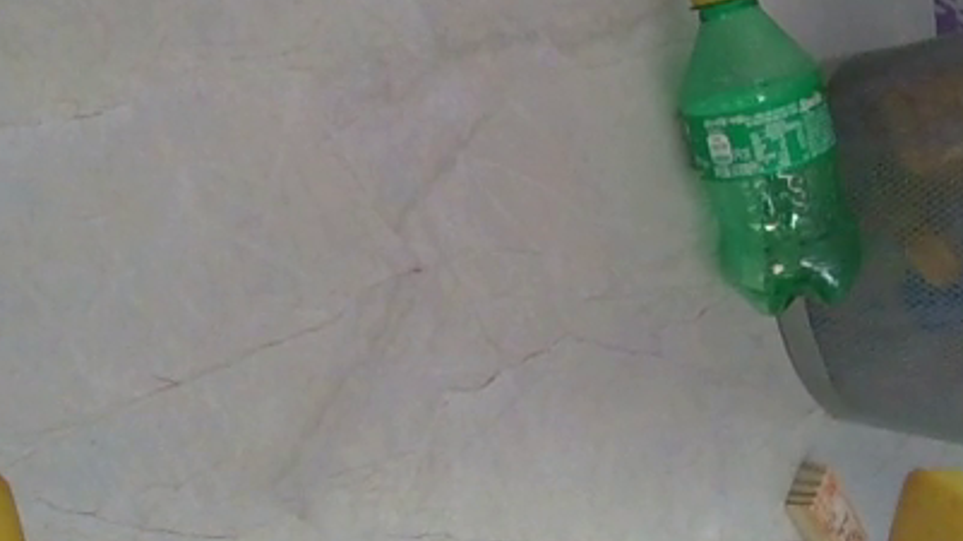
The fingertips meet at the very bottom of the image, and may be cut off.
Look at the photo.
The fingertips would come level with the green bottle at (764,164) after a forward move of 30 centimetres.
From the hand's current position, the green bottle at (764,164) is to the right.
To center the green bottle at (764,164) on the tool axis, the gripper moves 14 centimetres right and 10 centimetres down.
